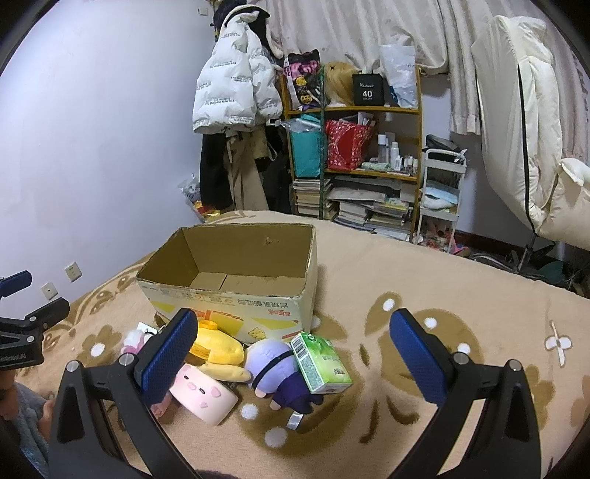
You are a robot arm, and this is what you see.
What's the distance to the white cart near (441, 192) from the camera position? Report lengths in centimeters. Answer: 89.7cm or so.
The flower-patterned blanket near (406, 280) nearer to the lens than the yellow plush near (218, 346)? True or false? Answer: false
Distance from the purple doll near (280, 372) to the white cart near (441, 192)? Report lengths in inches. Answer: My estimate is 41.5in.
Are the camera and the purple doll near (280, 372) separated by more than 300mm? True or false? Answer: false
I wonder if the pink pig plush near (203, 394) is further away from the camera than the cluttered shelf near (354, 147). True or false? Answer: false
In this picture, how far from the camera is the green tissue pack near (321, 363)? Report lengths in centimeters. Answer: Roughly 22.0cm.
